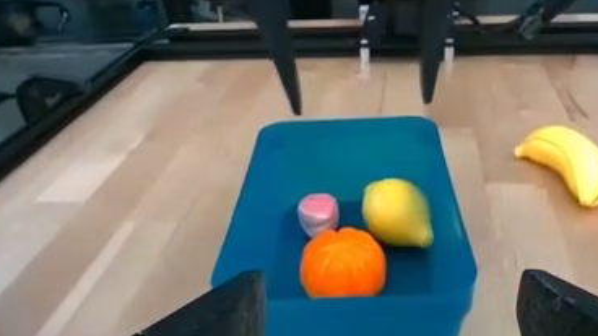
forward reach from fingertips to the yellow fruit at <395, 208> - 22.6 centimeters
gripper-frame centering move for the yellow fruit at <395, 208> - 2.0 centimeters to the right / 6.3 centimeters down
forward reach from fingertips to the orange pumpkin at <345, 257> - 17.6 centimeters
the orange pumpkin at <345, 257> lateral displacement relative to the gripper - 1.2 centimeters to the left
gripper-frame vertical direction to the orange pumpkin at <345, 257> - down
